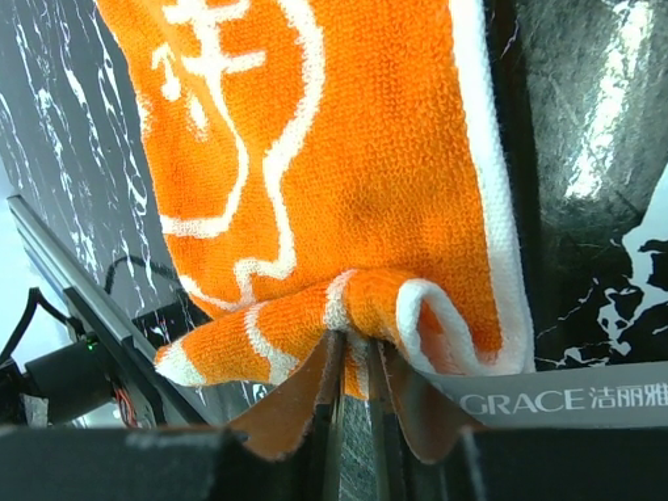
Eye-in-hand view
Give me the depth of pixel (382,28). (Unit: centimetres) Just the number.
10.8
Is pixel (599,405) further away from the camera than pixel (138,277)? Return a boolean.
false
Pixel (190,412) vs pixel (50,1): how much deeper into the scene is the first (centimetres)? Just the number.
7.4
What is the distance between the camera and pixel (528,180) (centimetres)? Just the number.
10.6
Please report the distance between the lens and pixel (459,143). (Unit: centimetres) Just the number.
10.5
